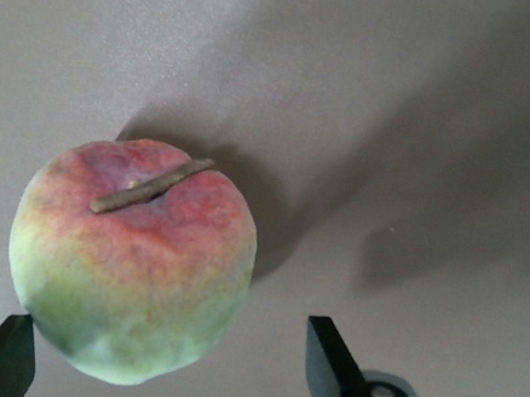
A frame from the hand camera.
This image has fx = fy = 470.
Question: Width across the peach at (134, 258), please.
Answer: About 3.0 in

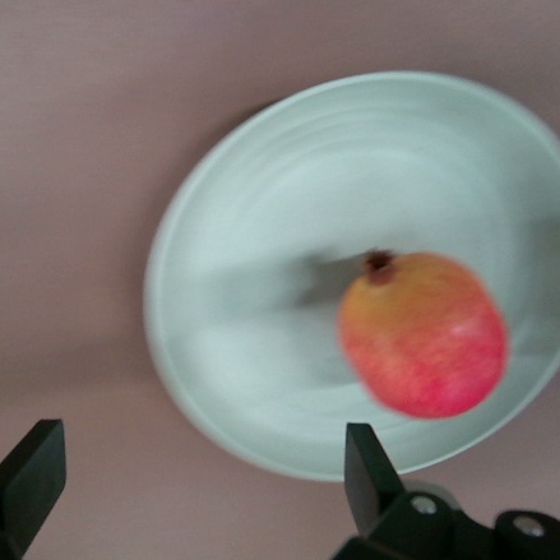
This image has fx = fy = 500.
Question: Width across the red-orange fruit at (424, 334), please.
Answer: About 2.9 in

